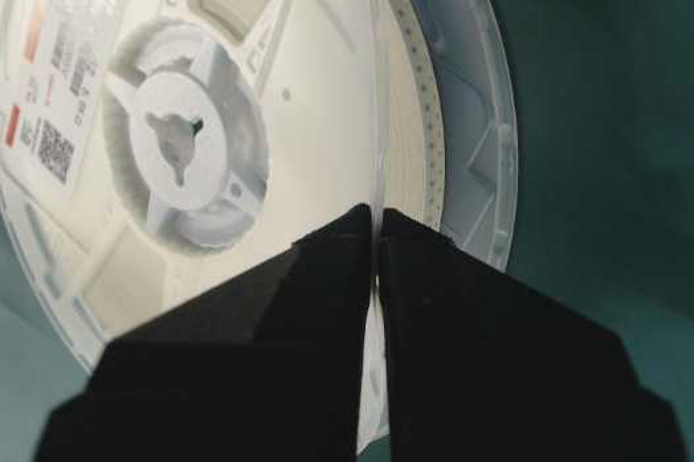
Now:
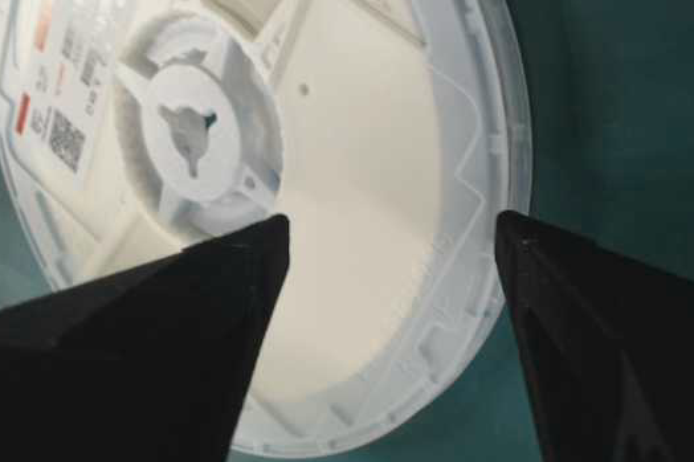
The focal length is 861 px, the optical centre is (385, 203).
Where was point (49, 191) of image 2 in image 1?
[38, 202]
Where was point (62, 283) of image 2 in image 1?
[50, 297]
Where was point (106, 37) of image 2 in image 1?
[95, 46]
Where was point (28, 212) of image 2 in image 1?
[17, 224]
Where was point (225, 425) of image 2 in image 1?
on the gripper
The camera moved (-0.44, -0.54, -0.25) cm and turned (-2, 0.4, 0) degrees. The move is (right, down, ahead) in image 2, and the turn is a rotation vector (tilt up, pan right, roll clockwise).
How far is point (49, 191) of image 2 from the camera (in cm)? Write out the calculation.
In image 1: (38, 202)
Lens distortion: small
Without the rotation = (38, 202) rotated by (2, -0.4, 0) degrees = (31, 172)
Parallax in y = 172 - 191 = -19 px
Pixels from centre = 172 - 203 = -31 px
Depth = (focal length * move down - pixels from centre * move ahead) / parallax = (861 * (-0.54) - (-31) * (-0.25)) / (-19) = (-464.94 - 7.75) / (-19) = -472.69 / (-19) = 24.9 cm
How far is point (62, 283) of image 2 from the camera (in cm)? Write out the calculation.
In image 1: (50, 297)
Lens distortion: small
Without the rotation = (50, 297) rotated by (2, -0.4, 0) degrees = (44, 267)
Parallax in x = 44 - 62 = -18 px
Pixels from centre = 44 - 385 = -341 px
Depth = (focal length * move right - pixels from centre * move ahead) / parallax = (861 * (-0.44) - (-341) * (-0.25)) / (-18) = (-378.84 - 85.25) / (-18) = -464.09 / (-18) = 25.8 cm
